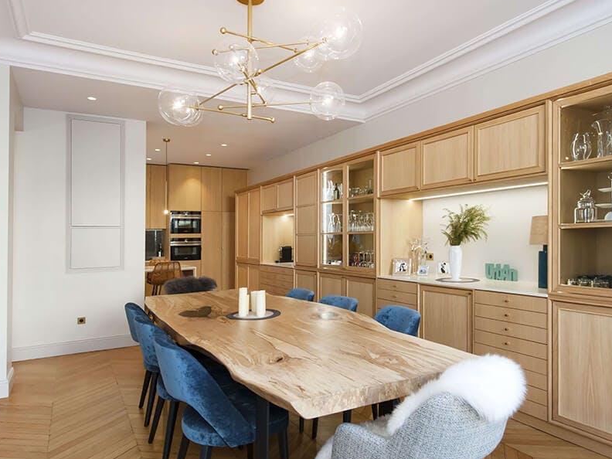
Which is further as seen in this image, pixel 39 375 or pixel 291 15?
pixel 39 375

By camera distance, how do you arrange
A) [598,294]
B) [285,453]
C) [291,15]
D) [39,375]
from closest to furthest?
1. [285,453]
2. [598,294]
3. [291,15]
4. [39,375]

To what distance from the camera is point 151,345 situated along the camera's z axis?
8.02ft

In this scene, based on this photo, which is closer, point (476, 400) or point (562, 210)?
point (476, 400)

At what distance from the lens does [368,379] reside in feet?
5.04

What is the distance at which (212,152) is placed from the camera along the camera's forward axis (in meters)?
7.35

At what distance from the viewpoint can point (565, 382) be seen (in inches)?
101

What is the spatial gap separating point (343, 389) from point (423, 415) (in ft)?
1.09

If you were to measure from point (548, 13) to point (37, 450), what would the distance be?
427 centimetres

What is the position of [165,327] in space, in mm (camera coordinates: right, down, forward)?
(-838, 590, 2670)

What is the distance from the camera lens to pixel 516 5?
2.94 meters

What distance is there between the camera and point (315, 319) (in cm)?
270

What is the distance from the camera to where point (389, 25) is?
3283 mm

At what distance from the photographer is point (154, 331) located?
228 centimetres

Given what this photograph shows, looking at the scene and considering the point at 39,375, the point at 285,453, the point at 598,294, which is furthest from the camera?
the point at 39,375

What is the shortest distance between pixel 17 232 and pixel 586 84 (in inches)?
206

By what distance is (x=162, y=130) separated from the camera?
19.3 ft

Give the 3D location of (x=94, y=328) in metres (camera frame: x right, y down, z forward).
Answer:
(-2.37, 1.13, 5.06)

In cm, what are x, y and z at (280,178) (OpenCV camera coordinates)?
(-35, -72, 632)

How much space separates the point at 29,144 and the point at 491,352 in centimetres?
492

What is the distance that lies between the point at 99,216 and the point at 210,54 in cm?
238

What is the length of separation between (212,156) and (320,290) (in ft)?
11.9

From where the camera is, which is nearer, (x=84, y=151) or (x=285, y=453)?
(x=285, y=453)
